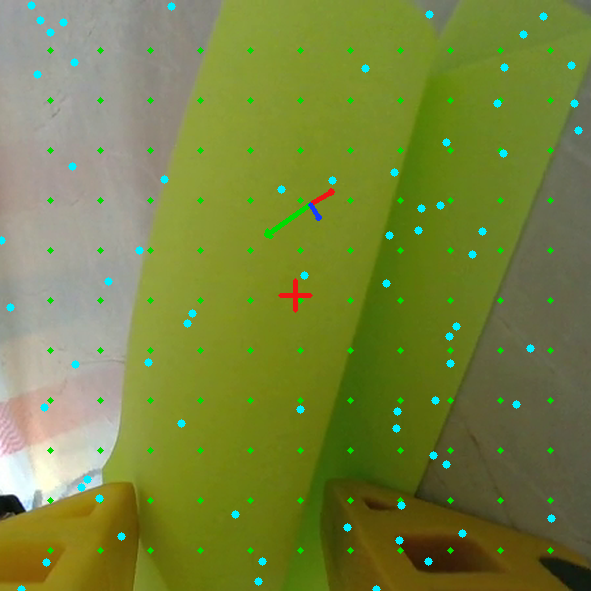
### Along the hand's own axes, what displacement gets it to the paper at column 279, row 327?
Expressed in the hand's own frame, the displacement to the paper at column 279, row 327 is 0.7 cm right, 3.8 cm up and 0.3 cm back.

